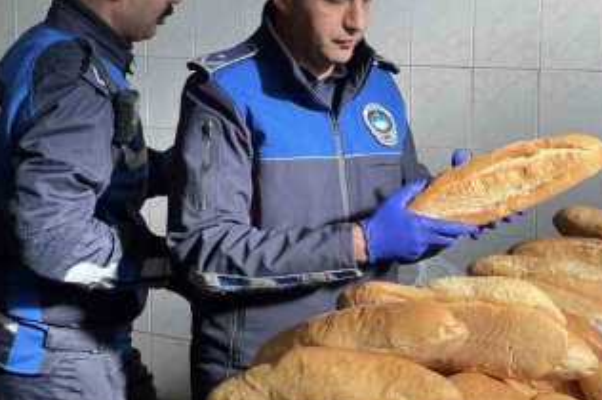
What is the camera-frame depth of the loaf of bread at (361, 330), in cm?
116.9
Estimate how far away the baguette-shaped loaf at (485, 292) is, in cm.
134.5
